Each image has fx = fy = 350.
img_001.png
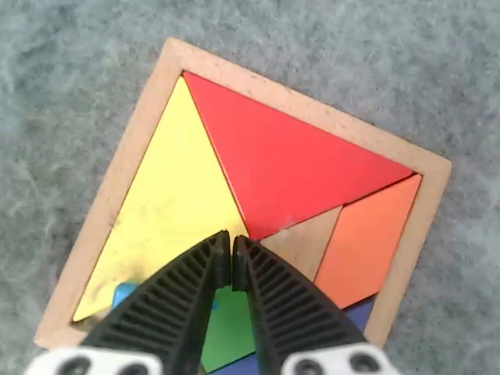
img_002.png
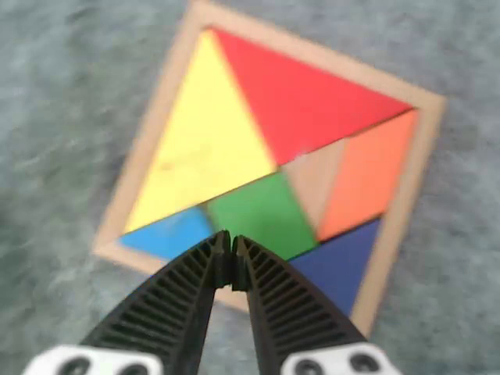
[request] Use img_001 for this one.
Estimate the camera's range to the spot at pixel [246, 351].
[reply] ~13.4 centimetres
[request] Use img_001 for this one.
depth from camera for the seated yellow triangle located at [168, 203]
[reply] ~13.8 centimetres
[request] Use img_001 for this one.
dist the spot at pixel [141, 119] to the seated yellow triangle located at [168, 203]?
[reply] ~3.5 centimetres
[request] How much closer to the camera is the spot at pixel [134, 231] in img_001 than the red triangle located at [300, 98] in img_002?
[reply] 2.5 centimetres
